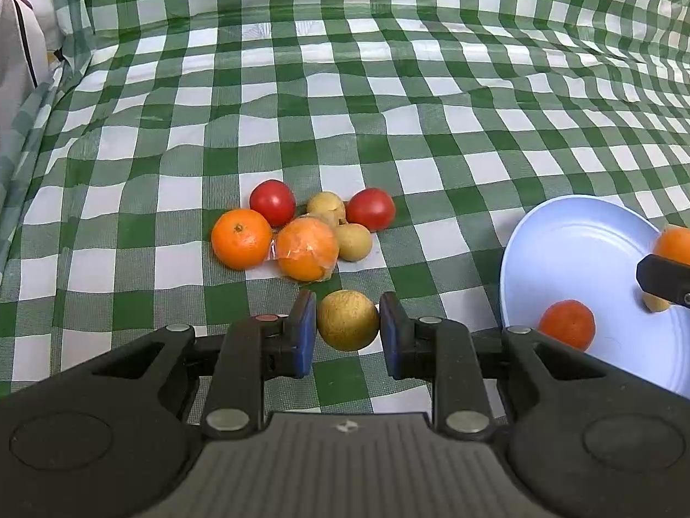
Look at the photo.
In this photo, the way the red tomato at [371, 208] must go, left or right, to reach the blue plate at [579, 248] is right.
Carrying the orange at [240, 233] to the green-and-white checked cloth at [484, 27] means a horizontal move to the right in the frame.
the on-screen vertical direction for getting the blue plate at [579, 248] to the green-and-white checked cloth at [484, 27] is up
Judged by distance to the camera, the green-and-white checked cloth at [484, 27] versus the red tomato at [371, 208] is farther.
